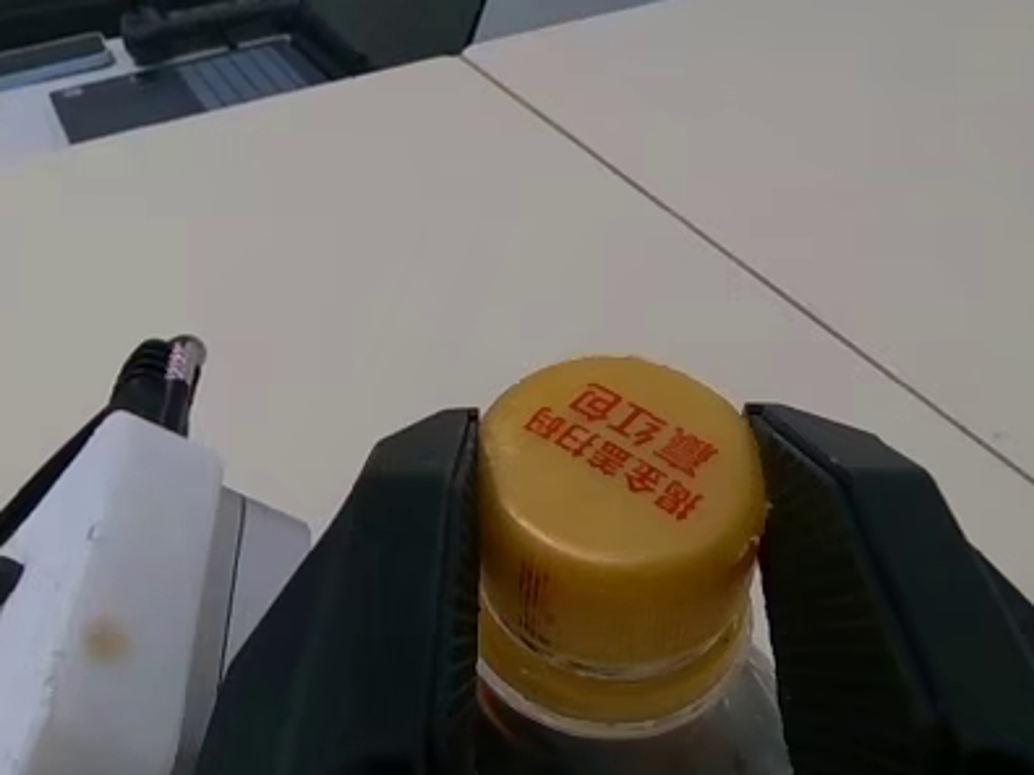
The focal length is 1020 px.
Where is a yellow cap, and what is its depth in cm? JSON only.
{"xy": [620, 478], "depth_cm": 8.7}
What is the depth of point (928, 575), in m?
0.069
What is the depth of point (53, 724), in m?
0.086
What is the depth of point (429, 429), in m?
0.090
